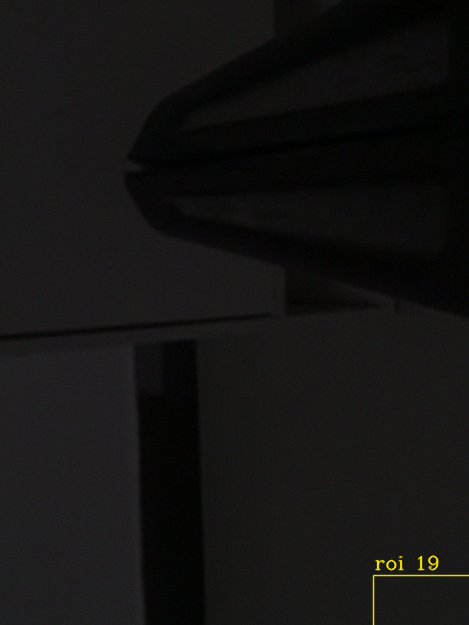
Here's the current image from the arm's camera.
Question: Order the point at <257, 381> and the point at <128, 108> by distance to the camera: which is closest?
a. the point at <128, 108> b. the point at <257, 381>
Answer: a

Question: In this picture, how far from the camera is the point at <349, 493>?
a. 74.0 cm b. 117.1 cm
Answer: a

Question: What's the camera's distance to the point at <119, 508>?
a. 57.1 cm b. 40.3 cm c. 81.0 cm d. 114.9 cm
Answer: c

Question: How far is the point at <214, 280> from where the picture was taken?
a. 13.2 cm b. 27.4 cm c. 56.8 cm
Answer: c

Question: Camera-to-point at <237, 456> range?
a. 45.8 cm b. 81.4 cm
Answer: b

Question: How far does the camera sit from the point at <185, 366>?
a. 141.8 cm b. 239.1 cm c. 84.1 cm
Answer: c

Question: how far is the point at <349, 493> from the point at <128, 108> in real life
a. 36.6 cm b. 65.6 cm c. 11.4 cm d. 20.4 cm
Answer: a

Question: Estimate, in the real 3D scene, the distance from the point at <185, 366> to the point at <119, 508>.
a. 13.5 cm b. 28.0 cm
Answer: a

